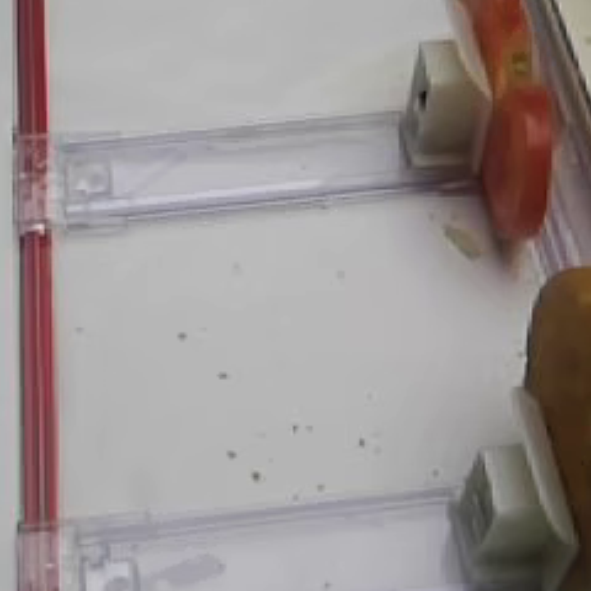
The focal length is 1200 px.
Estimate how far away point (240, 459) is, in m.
0.350
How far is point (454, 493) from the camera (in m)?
0.343
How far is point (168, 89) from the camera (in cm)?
42.8
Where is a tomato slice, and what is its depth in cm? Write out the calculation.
Position in the image: (518, 141)
Edges: (512, 240), (521, 88)
Size in pixels = √((521 - 512)² + (240 - 88)²) = 152 px
Actual size ≈ 4.5 cm
Depth = focal length × actual size / size in pixels = 1200 × 4.5 / 152 = 35.5 cm
